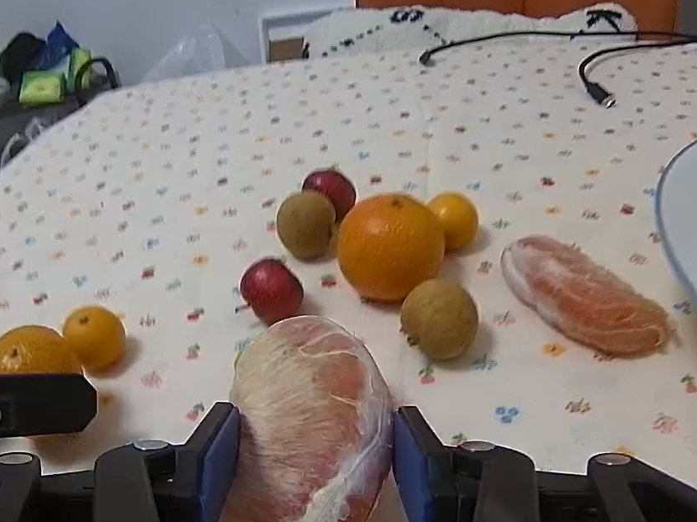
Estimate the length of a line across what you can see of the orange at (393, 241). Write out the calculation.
Real span: about 4.0 cm
Edges: (345, 277), (432, 213)
Span in pixels = sqrt((432 - 345)^2 + (277 - 213)^2) = 108 px
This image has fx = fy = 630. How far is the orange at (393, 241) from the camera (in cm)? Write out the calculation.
Depth = focal length * real span / span in pixels = 630 * 4.0 / 108 = 23.3 cm
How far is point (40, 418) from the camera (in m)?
0.164
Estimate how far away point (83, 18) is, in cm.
176.5
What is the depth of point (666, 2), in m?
0.649
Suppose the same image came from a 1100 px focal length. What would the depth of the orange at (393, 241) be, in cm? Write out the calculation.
Depth = focal length * real span / span in pixels = 1100 * 4.0 / 108 = 40.7 cm
